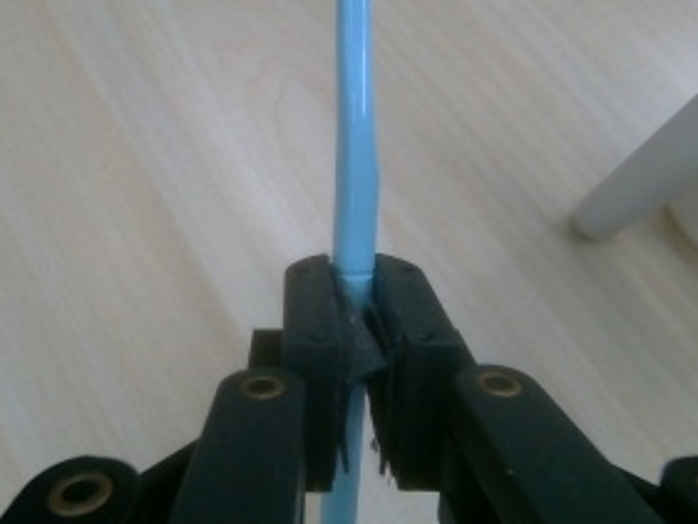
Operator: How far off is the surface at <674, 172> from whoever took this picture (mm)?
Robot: 163 millimetres
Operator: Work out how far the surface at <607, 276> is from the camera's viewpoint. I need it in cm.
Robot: 20.9 centimetres
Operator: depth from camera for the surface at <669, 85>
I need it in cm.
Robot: 24.3 centimetres
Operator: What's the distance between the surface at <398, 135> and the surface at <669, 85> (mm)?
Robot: 123 millimetres
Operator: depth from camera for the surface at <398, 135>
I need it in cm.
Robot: 21.6 centimetres
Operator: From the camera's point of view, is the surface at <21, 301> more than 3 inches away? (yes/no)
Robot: yes
